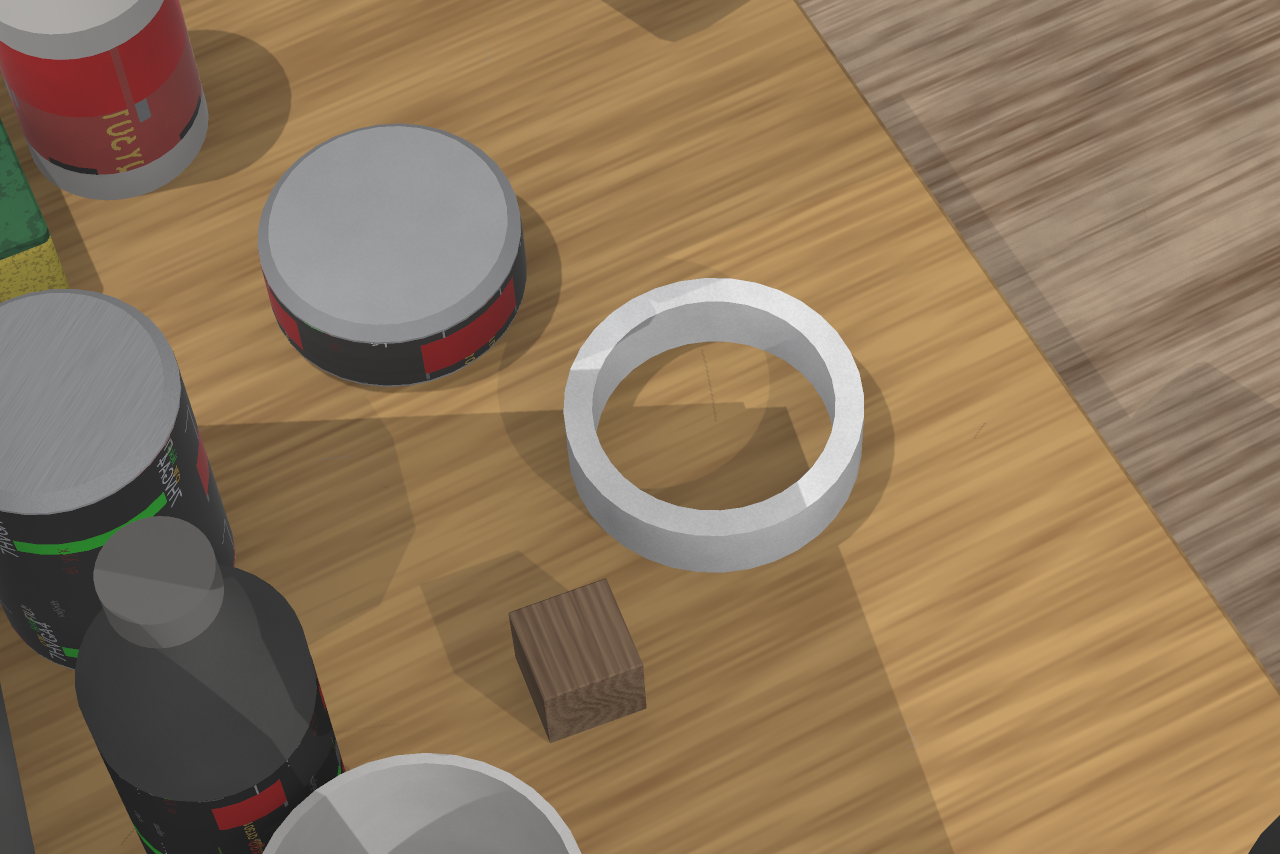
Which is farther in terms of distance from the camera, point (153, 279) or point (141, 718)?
point (153, 279)

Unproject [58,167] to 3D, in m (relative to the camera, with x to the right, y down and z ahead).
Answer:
(-0.195, -0.087, 0.986)

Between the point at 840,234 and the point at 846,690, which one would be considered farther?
the point at 840,234

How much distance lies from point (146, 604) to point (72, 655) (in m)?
0.19

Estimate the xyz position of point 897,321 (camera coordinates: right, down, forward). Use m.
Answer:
(0.084, -0.034, 0.961)

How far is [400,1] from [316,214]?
121mm

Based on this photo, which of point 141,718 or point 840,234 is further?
point 840,234

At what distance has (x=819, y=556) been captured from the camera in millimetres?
918

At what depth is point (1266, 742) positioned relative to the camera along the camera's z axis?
0.88 meters

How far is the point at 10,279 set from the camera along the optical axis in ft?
3.13

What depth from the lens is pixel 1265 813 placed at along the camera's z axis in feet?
2.85

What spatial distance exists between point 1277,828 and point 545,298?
66.1 centimetres

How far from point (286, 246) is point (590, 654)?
175 millimetres

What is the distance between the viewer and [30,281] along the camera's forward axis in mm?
959

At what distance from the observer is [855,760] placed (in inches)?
34.76

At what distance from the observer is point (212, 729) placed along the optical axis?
74.6cm

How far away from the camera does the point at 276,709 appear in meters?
0.76
